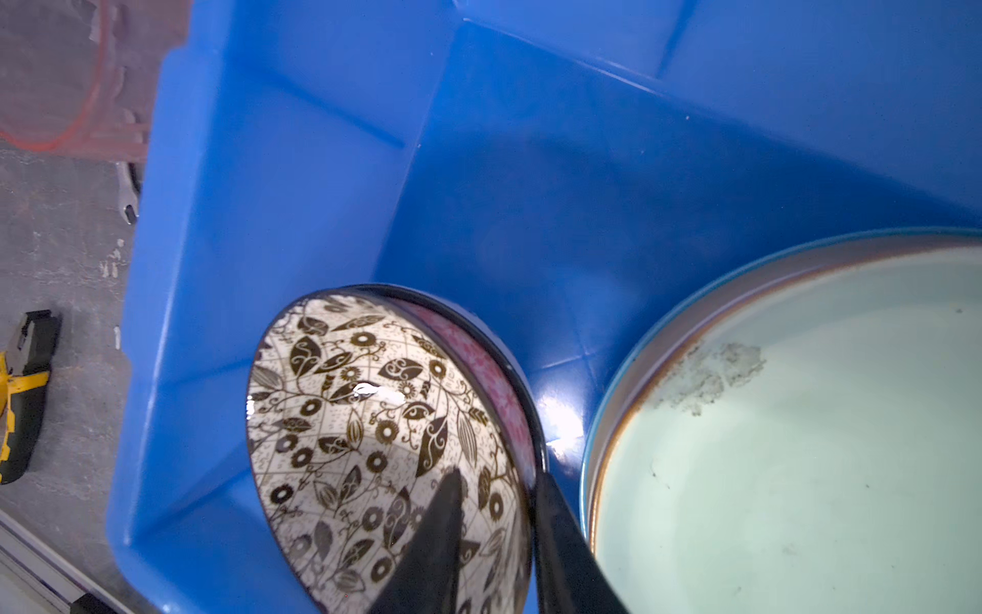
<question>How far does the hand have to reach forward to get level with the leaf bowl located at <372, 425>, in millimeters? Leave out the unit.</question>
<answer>47</answer>
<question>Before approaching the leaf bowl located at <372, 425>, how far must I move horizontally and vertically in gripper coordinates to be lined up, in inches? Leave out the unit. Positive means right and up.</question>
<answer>[-2.0, -1.0]</answer>
